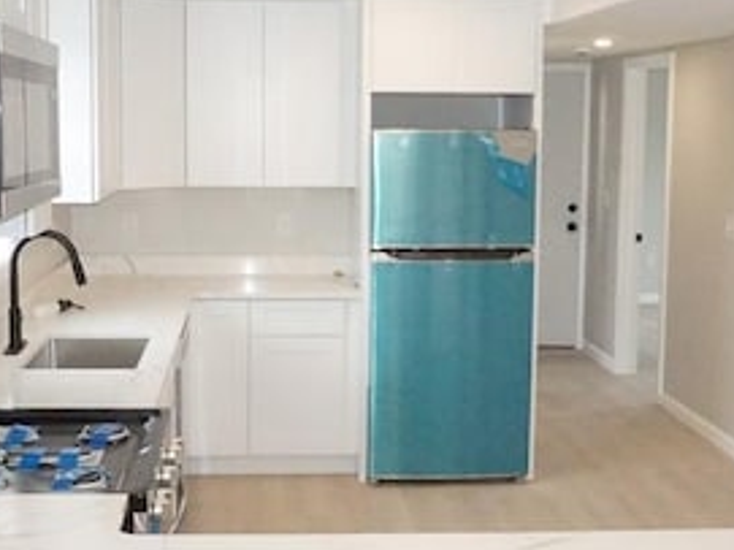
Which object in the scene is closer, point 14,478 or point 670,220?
point 14,478

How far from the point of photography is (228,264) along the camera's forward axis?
5.45 meters

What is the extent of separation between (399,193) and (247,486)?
137cm

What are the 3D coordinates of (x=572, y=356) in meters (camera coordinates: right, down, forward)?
(1.32, 0.52, 7.66)

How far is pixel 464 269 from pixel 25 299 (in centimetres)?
173

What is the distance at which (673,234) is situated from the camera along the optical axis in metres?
6.23

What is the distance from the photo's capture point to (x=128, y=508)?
7.28 feet

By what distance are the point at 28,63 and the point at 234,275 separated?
10.1ft

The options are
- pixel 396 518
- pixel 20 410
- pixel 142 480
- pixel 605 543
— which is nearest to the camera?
pixel 605 543

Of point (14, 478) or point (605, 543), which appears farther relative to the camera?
point (14, 478)

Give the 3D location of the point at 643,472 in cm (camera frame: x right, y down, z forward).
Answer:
(120, 86, 523)

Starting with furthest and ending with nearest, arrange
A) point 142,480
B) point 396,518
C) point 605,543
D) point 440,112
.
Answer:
point 440,112 > point 396,518 > point 142,480 > point 605,543

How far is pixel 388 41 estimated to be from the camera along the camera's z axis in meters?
4.66

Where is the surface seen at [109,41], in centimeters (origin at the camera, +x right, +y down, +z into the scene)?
(-96, -87, 428)

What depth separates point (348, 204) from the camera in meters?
5.48

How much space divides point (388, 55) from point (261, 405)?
5.05 feet

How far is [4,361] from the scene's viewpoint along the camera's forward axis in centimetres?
350

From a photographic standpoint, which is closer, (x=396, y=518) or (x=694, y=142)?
(x=396, y=518)

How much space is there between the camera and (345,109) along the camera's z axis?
5035 mm

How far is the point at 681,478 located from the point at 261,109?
7.92 feet

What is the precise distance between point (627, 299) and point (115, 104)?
391 cm

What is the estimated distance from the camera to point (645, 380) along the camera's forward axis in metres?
7.00

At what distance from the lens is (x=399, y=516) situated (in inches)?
181
